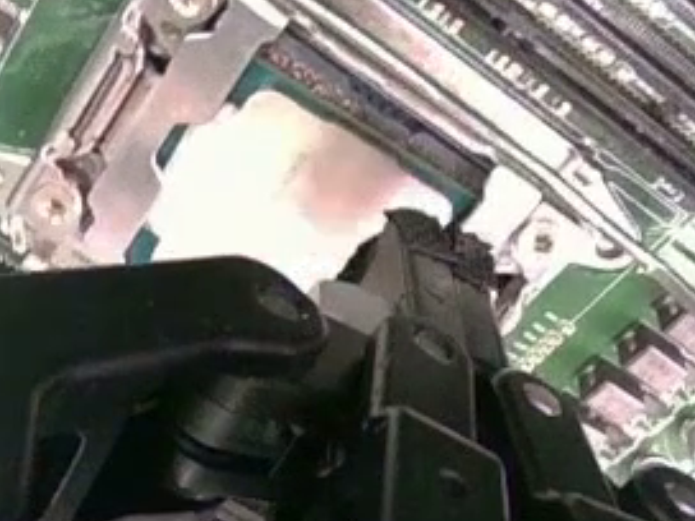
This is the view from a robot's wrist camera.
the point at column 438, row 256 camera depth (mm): 149
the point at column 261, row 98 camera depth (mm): 160
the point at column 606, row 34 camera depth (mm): 154
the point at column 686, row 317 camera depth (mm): 176
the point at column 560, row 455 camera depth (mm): 112
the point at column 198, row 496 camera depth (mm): 106
